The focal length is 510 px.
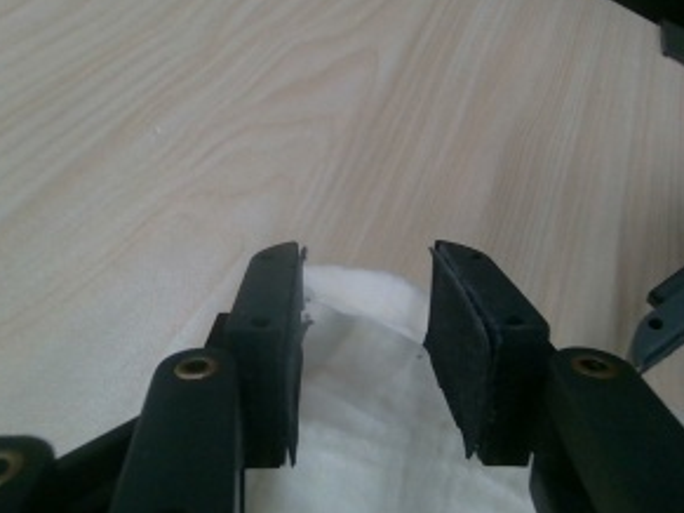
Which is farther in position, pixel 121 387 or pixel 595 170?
pixel 595 170

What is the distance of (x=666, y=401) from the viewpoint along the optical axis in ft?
0.58

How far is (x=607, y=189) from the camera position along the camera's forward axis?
23.1 centimetres

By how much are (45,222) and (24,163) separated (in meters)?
0.02

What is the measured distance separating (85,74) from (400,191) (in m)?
0.12

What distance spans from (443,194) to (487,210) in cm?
1.9

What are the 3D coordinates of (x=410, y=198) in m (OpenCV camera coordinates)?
(0.025, -0.021, 0.191)

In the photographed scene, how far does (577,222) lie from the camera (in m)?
0.21

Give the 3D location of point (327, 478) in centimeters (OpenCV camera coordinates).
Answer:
(-0.3, 4.9, 11.2)

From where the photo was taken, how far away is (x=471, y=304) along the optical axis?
8.2 cm

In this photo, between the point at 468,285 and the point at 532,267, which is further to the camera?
the point at 532,267

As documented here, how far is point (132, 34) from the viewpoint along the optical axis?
0.631 feet

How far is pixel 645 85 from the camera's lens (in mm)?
295

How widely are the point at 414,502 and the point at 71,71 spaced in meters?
0.17

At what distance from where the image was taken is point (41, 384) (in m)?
0.12

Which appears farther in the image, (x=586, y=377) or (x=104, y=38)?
(x=104, y=38)

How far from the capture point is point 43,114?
0.16 metres
